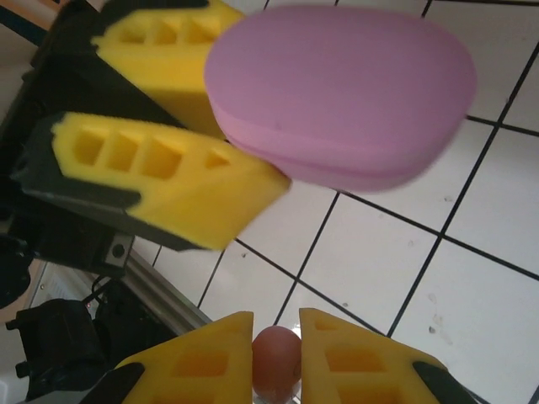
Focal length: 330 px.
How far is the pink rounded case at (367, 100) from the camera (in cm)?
6.9
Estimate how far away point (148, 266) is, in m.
0.458
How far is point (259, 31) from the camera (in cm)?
7.9
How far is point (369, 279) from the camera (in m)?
0.301
